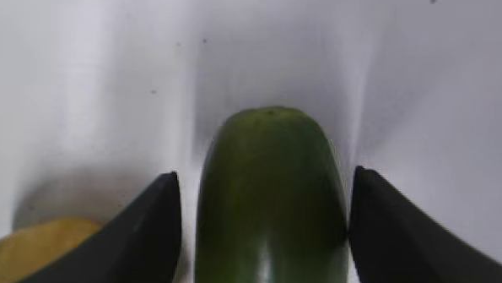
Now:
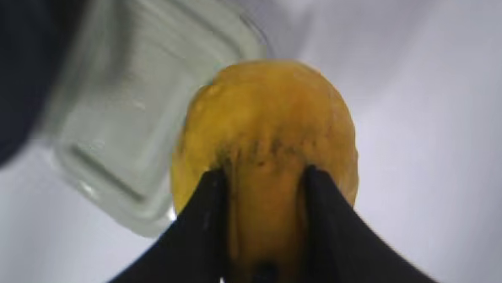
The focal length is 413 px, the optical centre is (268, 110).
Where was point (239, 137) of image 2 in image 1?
moved
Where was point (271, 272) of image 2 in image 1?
moved
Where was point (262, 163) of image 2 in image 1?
moved
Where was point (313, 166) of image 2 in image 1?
moved
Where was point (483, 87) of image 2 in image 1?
out of view
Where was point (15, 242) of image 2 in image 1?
out of view
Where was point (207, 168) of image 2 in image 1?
moved
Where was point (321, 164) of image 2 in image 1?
moved
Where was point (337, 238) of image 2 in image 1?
on the gripper
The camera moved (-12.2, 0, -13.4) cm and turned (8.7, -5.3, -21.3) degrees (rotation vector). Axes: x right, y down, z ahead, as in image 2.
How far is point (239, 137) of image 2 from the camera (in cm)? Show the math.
Match in image 1: it moved, so can't triangulate
Depth by eye ~ 11.4 cm
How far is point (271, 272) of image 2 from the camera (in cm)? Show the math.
Match in image 1: it moved, so can't triangulate
Depth by eye ~ 9.7 cm
